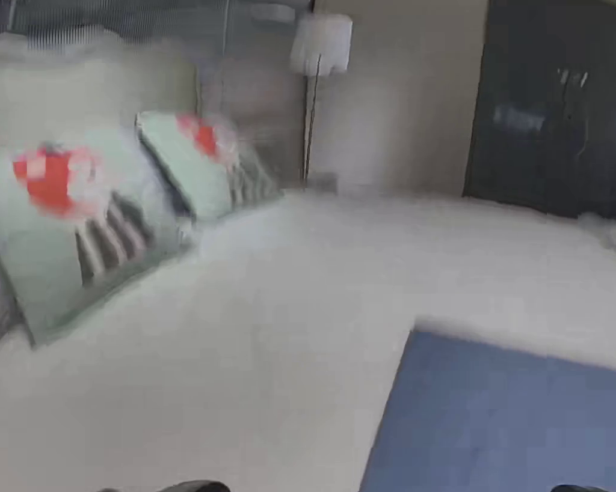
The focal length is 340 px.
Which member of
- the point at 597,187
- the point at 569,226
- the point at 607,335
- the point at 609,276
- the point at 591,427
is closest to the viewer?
the point at 591,427

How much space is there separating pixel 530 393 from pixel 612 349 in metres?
0.211

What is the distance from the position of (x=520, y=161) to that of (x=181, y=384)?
113.22 inches

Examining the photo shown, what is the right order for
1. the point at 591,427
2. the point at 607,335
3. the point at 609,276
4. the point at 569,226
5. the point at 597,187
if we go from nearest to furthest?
the point at 591,427 → the point at 607,335 → the point at 609,276 → the point at 569,226 → the point at 597,187

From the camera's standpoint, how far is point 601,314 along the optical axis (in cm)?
44.3

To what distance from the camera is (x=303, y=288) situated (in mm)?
562

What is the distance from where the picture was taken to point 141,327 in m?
0.478

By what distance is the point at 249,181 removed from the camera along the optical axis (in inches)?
43.30

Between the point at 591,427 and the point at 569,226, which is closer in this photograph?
the point at 591,427

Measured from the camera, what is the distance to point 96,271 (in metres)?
0.543

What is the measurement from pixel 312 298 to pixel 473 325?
0.804 feet

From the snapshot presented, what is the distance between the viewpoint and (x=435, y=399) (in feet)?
0.997

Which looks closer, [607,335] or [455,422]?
[455,422]

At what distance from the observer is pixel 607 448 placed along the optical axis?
19.7cm

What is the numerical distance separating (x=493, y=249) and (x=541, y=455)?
60.3 centimetres

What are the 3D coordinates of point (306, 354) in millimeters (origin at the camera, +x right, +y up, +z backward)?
(-4, -127, -394)

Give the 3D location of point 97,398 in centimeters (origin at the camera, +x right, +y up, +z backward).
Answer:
(-26.2, -15.7, -33.8)

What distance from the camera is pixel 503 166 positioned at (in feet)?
8.077

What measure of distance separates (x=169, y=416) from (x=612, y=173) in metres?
3.291

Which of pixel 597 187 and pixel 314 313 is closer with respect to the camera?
pixel 314 313

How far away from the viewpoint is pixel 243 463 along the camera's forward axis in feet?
0.831

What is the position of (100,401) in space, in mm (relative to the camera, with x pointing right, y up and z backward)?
(-254, -158, -334)

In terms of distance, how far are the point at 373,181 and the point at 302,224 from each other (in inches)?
82.47
